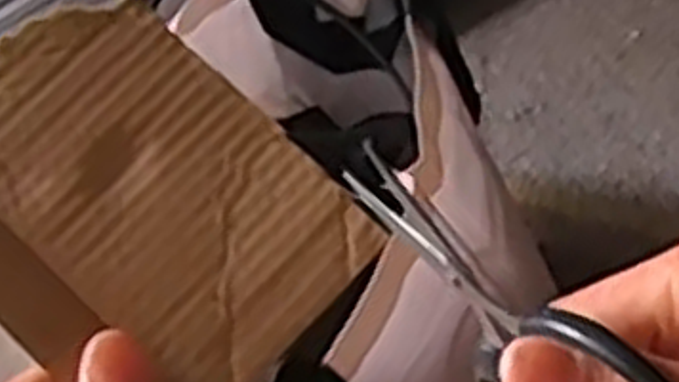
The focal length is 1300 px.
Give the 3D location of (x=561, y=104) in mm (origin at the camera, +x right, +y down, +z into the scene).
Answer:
(177, -69, 1034)

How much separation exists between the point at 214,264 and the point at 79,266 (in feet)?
0.11

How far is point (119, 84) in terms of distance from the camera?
32.6 cm

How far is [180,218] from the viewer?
32.4 centimetres

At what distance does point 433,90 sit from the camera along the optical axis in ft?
2.35

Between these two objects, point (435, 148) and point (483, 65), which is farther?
point (483, 65)

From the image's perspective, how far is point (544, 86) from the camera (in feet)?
3.43

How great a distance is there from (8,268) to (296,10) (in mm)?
497

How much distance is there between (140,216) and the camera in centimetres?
32.2

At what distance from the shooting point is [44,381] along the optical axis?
0.30m

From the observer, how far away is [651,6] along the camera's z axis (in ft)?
3.50

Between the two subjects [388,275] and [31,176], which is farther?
[388,275]

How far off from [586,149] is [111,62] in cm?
72.4

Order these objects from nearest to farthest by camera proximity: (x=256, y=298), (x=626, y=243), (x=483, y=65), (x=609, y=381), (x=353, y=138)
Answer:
(x=609, y=381) → (x=256, y=298) → (x=353, y=138) → (x=626, y=243) → (x=483, y=65)

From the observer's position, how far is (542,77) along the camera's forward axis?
3.446 feet

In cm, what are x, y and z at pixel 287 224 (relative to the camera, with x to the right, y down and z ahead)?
(-1.3, 0.8, 32.4)

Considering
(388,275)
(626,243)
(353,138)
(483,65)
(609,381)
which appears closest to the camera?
(609,381)

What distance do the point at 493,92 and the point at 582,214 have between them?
0.442 feet

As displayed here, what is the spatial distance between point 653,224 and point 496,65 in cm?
19.0

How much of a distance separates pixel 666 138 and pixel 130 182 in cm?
73.8

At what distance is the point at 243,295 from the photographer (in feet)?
1.05

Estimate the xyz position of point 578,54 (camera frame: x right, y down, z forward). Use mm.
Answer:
(196, -112, 1058)

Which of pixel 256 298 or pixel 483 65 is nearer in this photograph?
pixel 256 298
